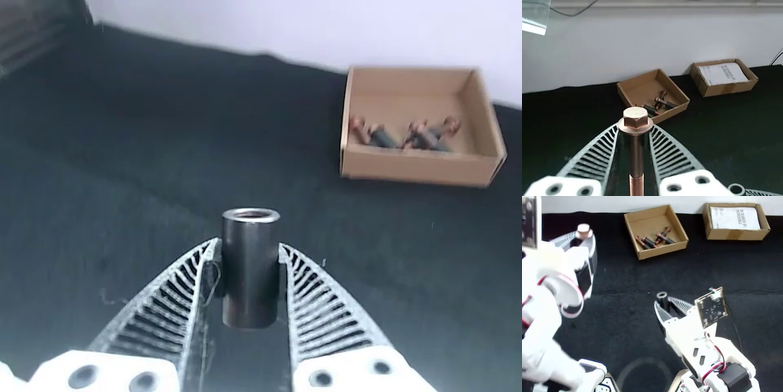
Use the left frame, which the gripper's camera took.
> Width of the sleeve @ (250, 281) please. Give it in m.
0.019 metres
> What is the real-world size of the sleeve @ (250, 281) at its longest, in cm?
4.0 centimetres
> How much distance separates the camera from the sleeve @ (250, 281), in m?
0.120 metres
